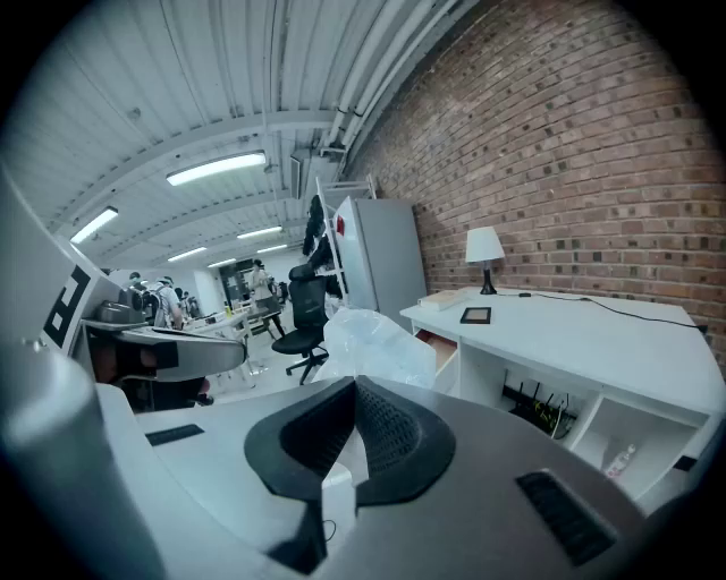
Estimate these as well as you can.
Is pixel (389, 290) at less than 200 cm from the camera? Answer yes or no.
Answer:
Yes
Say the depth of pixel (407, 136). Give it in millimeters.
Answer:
Approx. 1147 mm
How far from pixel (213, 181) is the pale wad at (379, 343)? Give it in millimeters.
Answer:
Approx. 3525 mm
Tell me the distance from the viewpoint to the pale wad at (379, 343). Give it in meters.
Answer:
Approx. 0.125 m
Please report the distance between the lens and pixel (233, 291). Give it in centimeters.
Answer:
Approx. 442.5 cm
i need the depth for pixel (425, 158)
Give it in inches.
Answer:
Approx. 42.7 in
